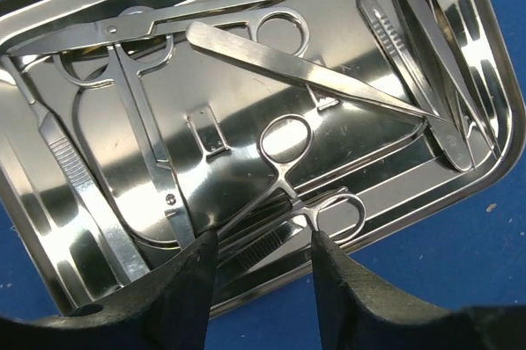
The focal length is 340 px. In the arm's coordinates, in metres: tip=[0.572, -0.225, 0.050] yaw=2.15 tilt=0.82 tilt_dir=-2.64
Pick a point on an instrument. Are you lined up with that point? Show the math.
Instrument: pixel (310, 210)
Spot straight below the gripper: (263, 226)
Gap right in the image ~ 0.024 m
Gap up in the image ~ 0.007 m
Image right, in the arm's axes = (cos(yaw), sin(yaw)) = (cos(2.15), sin(2.15)) = (-0.547, 0.837)
Image up, in the arm's axes = (-sin(yaw), cos(yaw)) = (-0.837, -0.547)
Move = gap right * image right + gap up * image up = 0.024 * (-0.547, 0.837) + 0.007 * (-0.837, -0.547) = (-0.019, 0.016) m
Target = tip + move = (0.572, -0.225) + (-0.019, 0.016) = (0.553, -0.209) m
Length of the move = sqrt((-0.019)**2 + 0.016**2) = 0.025 m
Lined up (within 0.02 m)? 0.025 >= 0.02, so no
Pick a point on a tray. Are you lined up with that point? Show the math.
Tray: pixel (388, 160)
Spot straight below the gripper: (263, 226)
Gap right in the image ~ 0.065 m
Gap up in the image ~ 0.033 m
Image right, in the arm's axes = (cos(yaw), sin(yaw)) = (cos(2.15), sin(2.15)) = (-0.547, 0.837)
Image up, in the arm's axes = (-sin(yaw), cos(yaw)) = (-0.837, -0.547)
Move = gap right * image right + gap up * image up = 0.065 * (-0.547, 0.837) + 0.033 * (-0.837, -0.547) = (-0.063, 0.036) m
Target = tip + move = (0.572, -0.225) + (-0.063, 0.036) = (0.509, -0.189) m
Length of the move = sqrt((-0.063)**2 + 0.036**2) = 0.073 m
Lined up (within 0.02 m)? 0.073 >= 0.02, so no
